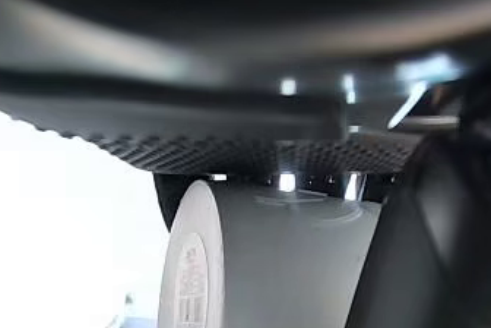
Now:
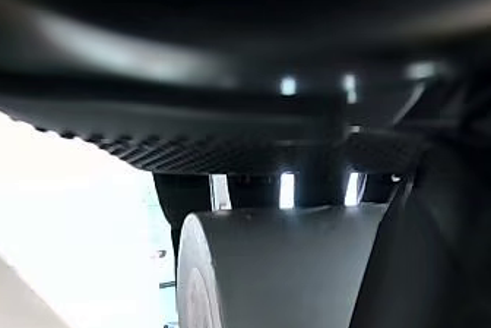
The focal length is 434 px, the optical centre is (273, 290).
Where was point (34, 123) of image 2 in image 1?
on the gripper
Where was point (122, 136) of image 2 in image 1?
on the gripper
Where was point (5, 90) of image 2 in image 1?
on the gripper
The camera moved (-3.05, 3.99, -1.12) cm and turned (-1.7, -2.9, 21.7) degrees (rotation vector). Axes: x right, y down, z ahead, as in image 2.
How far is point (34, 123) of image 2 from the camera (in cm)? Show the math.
In image 1: it moves with the camera, so can't triangulate
Depth: about 6.1 cm
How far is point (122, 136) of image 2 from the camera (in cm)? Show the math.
In image 1: it moves with the camera, so can't triangulate
Depth: about 6.4 cm
